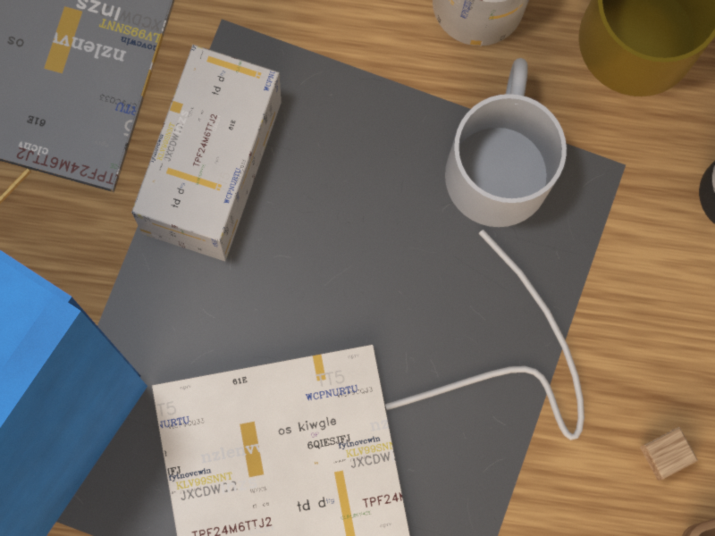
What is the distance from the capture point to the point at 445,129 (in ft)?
3.816

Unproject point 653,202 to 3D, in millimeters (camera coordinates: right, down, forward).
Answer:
(215, -48, 1158)

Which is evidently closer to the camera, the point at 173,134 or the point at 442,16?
the point at 173,134

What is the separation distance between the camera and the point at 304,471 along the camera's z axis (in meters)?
1.103

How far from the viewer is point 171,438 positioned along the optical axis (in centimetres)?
110.4

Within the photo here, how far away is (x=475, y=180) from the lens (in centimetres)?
115.2

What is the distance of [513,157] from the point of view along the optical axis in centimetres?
115.6

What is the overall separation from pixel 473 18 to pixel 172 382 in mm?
331

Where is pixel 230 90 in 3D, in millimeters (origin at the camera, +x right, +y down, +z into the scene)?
(-87, -121, 1088)

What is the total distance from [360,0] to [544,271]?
24.3 cm

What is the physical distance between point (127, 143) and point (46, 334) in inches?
14.69

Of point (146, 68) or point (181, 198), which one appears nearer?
point (181, 198)

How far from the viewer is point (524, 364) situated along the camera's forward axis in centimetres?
113.2

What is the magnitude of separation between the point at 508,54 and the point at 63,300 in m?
0.491

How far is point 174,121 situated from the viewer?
108.3 centimetres

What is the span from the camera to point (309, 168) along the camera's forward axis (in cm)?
115.5
